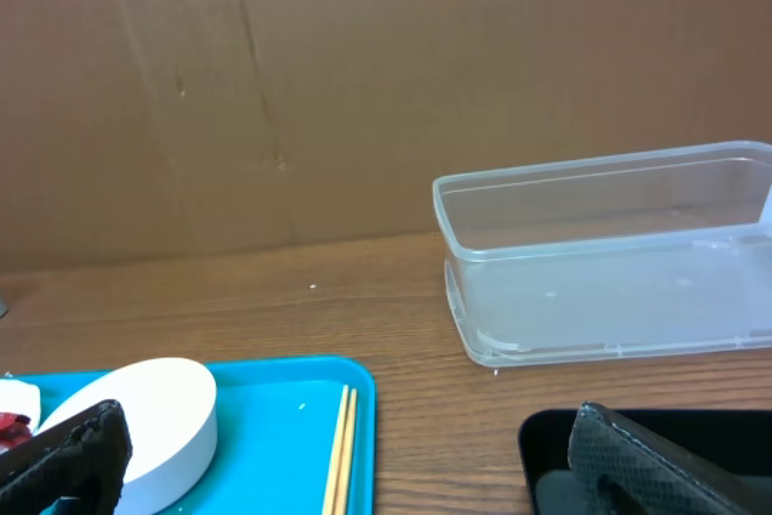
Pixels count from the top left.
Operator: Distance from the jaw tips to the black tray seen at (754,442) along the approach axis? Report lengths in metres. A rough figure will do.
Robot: Around 0.11 metres.
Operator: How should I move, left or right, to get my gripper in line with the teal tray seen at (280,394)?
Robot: Left.
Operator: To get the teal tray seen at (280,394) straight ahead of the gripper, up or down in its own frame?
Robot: Down.
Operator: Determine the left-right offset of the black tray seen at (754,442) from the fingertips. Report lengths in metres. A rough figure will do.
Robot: Right: 0.22 metres.
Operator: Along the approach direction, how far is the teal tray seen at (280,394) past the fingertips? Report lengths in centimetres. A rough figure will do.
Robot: Around 22 centimetres.
